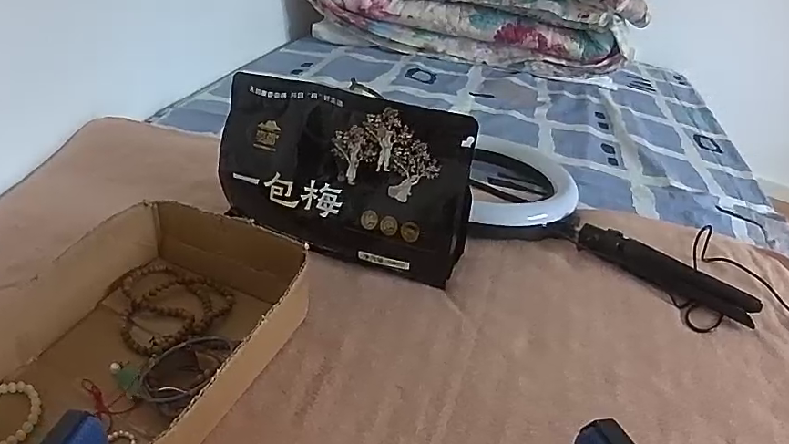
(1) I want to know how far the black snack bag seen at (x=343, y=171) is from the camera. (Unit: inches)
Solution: 19.5 inches.
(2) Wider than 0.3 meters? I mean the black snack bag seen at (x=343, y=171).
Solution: No.
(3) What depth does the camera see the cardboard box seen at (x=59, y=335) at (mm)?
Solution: 409 millimeters.
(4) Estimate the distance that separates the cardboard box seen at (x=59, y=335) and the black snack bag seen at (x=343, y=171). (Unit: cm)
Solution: 28.0 centimeters.
